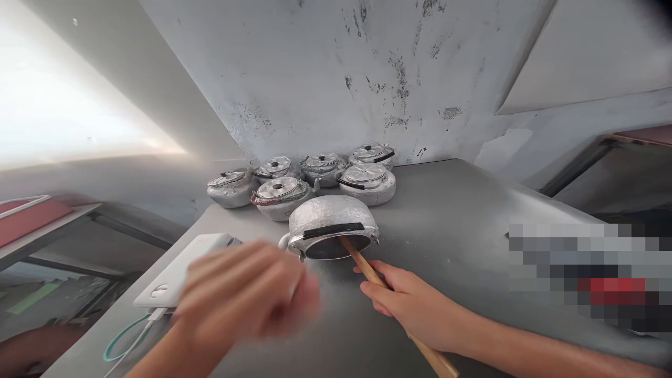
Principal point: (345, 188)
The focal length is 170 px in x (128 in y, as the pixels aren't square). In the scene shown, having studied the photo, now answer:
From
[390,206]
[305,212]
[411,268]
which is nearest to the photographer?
[305,212]

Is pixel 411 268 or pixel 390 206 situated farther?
pixel 390 206

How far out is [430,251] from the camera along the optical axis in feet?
0.994

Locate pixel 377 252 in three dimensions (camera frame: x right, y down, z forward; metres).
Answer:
(0.060, 0.162, 0.314)

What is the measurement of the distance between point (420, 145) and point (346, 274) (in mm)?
581

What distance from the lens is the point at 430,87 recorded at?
1.487 feet

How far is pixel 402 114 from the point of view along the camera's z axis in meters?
0.508

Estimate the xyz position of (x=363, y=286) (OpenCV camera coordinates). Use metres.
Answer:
(0.024, 0.175, 0.220)

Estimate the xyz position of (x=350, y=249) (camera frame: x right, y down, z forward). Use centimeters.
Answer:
(0.9, 13.9, 28.1)

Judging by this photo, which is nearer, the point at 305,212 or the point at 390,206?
the point at 305,212

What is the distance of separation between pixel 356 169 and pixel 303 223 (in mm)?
234

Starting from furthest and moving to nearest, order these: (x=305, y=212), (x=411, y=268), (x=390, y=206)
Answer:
(x=390, y=206), (x=411, y=268), (x=305, y=212)

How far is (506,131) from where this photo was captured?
0.580 meters

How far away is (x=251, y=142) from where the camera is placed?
54.6 centimetres

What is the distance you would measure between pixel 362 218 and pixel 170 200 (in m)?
0.996

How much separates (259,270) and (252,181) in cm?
47.3

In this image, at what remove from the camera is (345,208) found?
0.252 metres

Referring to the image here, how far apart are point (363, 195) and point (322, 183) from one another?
16.3cm

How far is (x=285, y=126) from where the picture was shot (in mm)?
509

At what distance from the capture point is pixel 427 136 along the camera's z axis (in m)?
0.578

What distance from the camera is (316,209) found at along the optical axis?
249mm

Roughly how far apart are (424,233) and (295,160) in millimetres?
510
